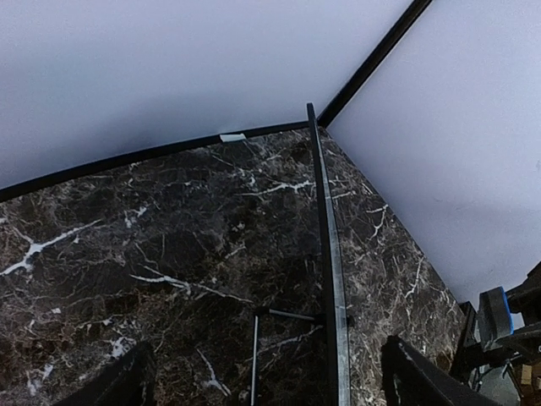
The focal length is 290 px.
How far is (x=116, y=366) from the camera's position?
2.80 inches

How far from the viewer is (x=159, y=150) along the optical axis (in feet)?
1.551

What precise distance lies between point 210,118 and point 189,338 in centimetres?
38.9

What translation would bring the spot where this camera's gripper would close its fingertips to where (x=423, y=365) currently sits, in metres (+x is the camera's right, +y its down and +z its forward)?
(0.044, -0.007, -0.025)

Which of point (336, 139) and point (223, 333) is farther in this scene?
point (336, 139)

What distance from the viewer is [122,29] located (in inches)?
10.26

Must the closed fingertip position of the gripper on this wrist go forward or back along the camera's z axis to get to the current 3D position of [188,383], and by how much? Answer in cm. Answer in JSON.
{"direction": "forward", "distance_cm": 19.6}

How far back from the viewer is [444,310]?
1.985 ft

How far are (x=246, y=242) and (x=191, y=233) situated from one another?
89 mm

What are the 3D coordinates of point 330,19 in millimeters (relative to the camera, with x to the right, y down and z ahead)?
(131, -357, 472)

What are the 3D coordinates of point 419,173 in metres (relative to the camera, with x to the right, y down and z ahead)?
(0.433, -0.084, 0.722)

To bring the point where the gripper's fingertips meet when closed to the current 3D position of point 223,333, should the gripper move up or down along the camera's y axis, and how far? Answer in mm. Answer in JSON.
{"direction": "down", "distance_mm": 112}

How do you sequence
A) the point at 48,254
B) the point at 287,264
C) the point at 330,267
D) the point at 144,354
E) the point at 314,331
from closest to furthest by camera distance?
the point at 144,354 < the point at 330,267 < the point at 48,254 < the point at 314,331 < the point at 287,264

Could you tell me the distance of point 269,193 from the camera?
21.18 inches

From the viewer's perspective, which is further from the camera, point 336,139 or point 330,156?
point 336,139

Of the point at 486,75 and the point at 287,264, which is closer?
the point at 287,264

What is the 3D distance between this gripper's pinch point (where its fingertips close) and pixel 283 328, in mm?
324

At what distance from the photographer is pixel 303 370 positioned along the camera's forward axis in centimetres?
36.3

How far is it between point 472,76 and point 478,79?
0.057ft

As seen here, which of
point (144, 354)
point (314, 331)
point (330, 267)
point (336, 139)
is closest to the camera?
point (144, 354)

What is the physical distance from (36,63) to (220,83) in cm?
29.9

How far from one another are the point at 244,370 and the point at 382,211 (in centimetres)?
53.8

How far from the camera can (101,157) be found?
0.403m

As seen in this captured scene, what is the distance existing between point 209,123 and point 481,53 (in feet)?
2.215

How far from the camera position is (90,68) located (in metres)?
0.274

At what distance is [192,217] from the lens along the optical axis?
0.427m

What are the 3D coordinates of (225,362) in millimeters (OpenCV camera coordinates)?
(-47, 197, 324)
